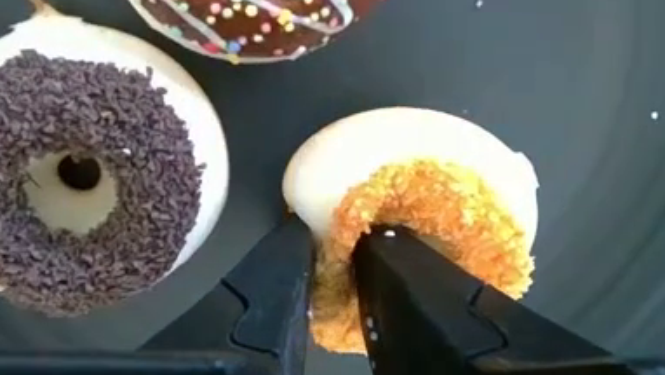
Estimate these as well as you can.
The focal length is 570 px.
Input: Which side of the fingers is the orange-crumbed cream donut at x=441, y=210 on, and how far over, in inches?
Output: 0.7 inches right
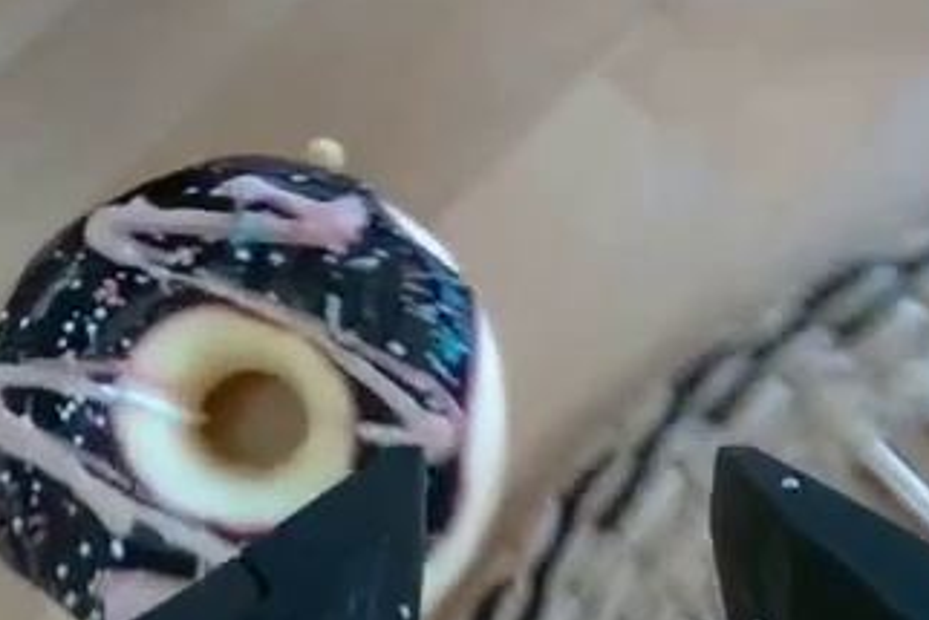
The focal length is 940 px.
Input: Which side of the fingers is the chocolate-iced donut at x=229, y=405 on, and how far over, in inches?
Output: 1.8 inches left
